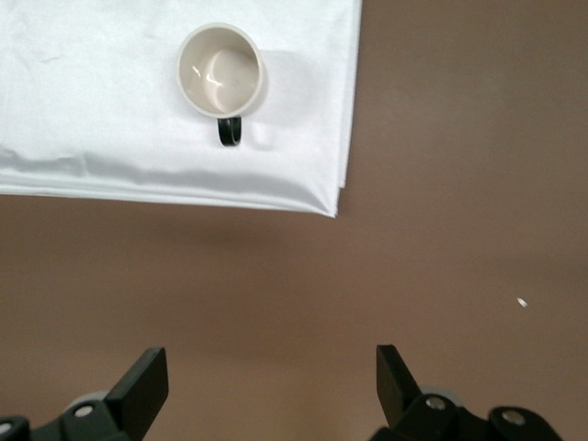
1. closest to cam between the surface at x=138, y=254 and the surface at x=494, y=21?
The surface at x=494, y=21 is closer.
2. How far from the camera would you say the surface at x=520, y=197 is, in centimeters? Round it.
I'd say 47 cm.
3. the camera and the surface at x=567, y=251 less than 100 cm apart? Answer yes or no.
yes
4. What's the depth of the surface at x=559, y=81 in this frame, in centimeters? Round it.
I'd say 44 cm.
5. How far is the surface at x=97, y=151 from me, looking through this camera, in centimeters? Round it.
Roughly 48 cm from the viewpoint.
6. Tell me how far into the scene the surface at x=136, y=212 sits, measured from the camera. In centimeters, please. Round it.
The depth is 50 cm.
7. How far is it from the surface at x=97, y=151 over to the surface at x=136, y=212, in centimeters? Round it.
I get 10 cm.
